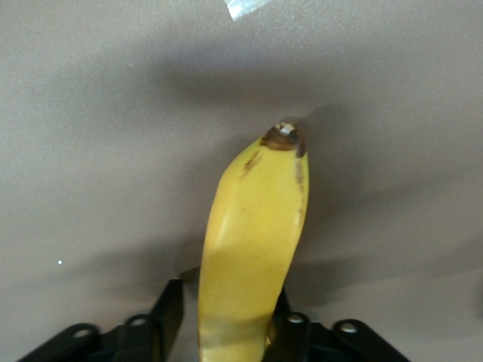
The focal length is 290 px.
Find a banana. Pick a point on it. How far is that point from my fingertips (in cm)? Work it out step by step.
Where the fingertips would meet: at (225, 294), depth ≈ 16.4 cm
Banana: at (259, 207), depth ≈ 10.0 cm
Ahead = object depth - fingertip depth = 10.0 - 16.4 = -6.4 cm
Right of the fingertips ≈ 1.6 cm
Down from the fingertips ≈ -5.4 cm
Distance = √(ahead² + right² + down²) = √((-6.4)² + 1.6² + (-5.4)²) = 8.5 cm
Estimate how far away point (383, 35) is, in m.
0.103
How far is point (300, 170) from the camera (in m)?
0.098
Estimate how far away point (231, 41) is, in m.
0.105
